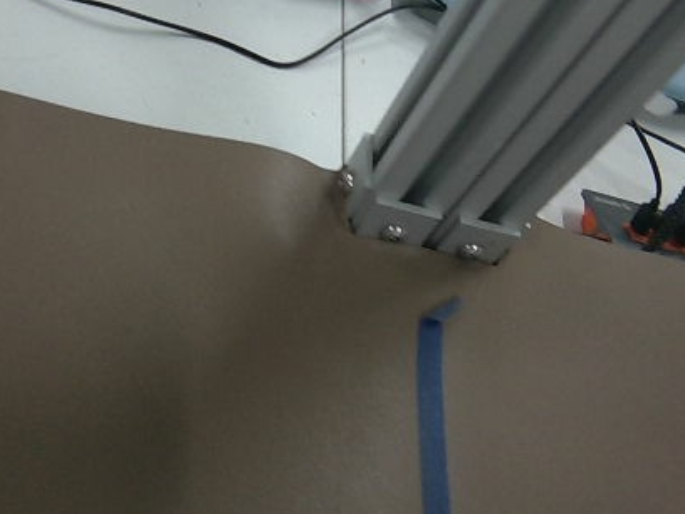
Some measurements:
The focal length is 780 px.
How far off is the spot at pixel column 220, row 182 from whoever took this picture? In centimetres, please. 29.4 cm
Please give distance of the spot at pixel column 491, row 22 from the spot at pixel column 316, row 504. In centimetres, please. 15.3 cm
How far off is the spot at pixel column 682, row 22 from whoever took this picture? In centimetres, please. 21.7 cm
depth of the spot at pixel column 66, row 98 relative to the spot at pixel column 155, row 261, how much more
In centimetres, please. 15.1 cm
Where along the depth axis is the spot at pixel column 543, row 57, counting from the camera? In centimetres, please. 22.5 cm
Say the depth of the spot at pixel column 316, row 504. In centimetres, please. 24.5 cm
